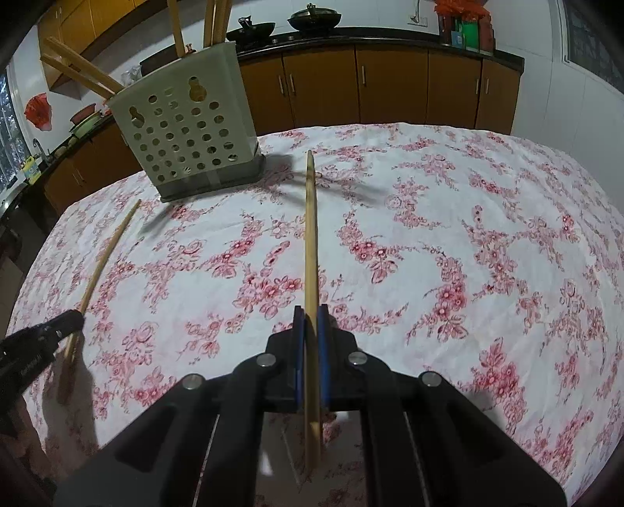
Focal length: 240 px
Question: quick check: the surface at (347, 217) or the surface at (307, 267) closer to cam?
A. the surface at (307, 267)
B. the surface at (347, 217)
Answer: A. the surface at (307, 267)

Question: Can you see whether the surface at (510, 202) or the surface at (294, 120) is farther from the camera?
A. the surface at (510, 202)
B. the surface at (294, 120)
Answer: B. the surface at (294, 120)

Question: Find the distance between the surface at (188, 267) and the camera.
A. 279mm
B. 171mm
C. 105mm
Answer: B. 171mm

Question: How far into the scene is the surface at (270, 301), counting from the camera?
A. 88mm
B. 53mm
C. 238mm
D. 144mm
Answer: D. 144mm

